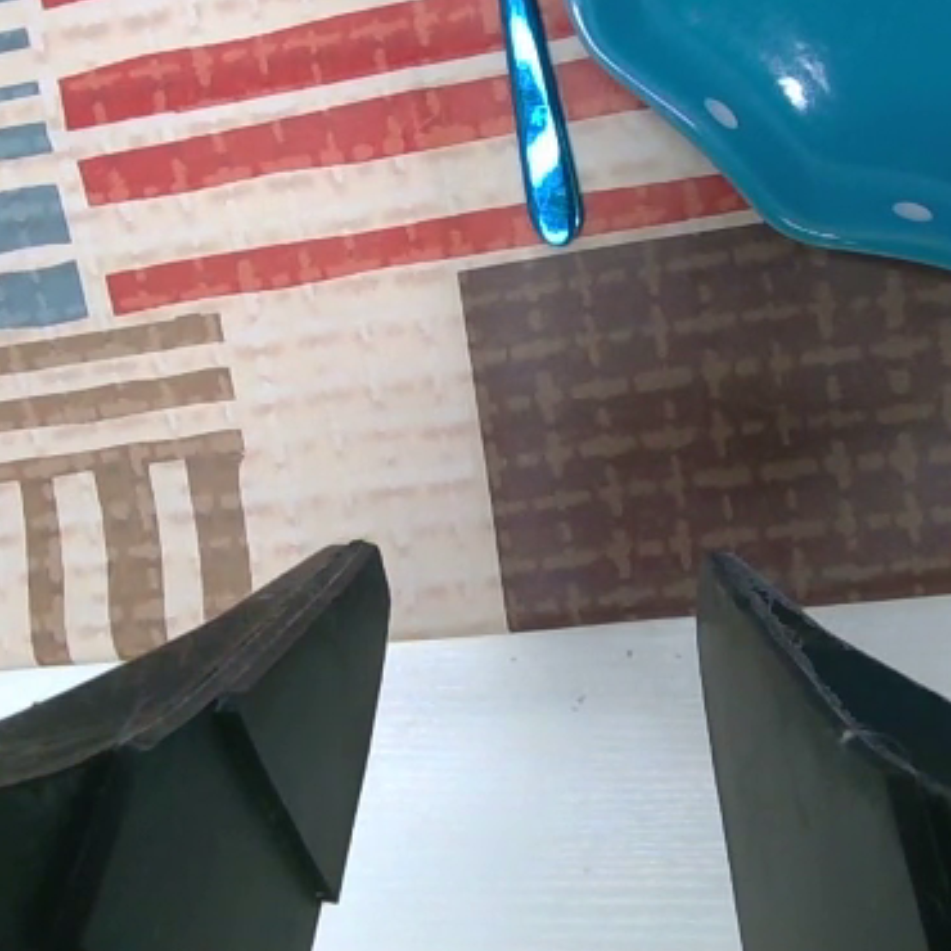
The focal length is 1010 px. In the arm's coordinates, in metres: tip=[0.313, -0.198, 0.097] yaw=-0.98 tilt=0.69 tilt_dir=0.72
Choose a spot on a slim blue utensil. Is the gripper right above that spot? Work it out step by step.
Slim blue utensil: pixel (543, 137)
Going straight down, the gripper lands at: (580, 451)
Error right in the picture ≈ -0.008 m
Error up in the picture ≈ 0.068 m
Picture right, in the arm's axes = (cos(yaw), sin(yaw)) = (cos(-0.98), sin(-0.98)) = (0.557, -0.830)
Picture up, in the arm's axes = (-sin(yaw), cos(yaw)) = (0.830, 0.557)
Move = error right × picture right + error up × picture up = -0.008 × (0.557, -0.830) + 0.068 × (0.830, 0.557) = (0.052, 0.045) m
New position = tip + move = (0.313, -0.198) + (0.052, 0.045) = (0.365, -0.153) m
Length of the move = √(0.052² + 0.045²) = 0.069 m
Lined up (within 0.02 m)? 0.069 ≥ 0.02, so no
